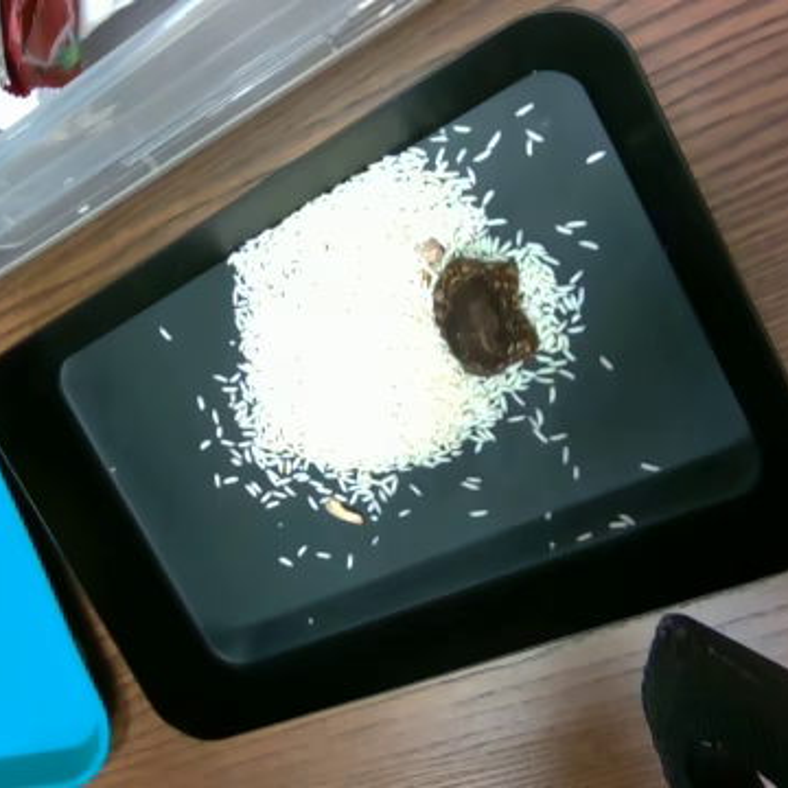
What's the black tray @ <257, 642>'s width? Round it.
28 centimetres
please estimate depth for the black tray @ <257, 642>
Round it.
33 centimetres
